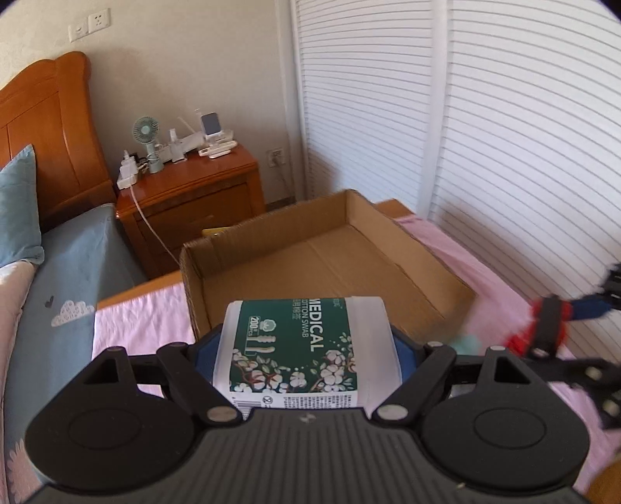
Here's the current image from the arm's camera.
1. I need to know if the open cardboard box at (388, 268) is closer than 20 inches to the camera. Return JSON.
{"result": true}
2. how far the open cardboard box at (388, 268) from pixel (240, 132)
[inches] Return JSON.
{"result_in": 40.8}
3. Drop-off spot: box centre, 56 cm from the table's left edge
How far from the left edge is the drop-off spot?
The label puts it 56 cm from the table's left edge.
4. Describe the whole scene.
A black gripper holds a white container with a green floral label in front of an open cardboard box on a pink cloth. Behind it are a bed with a wooden headboard and a wooden nightstand holding a small fan and other items. White slatted doors stand on the right, with part of another robot arm in front of them.
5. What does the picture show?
A robot gripper is holding a white container of medical cotton swabs near an open cardboard box in a bedroom.
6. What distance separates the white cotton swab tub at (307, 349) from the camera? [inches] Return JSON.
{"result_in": 4.6}
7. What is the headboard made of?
The headboard seems to be made of wood.
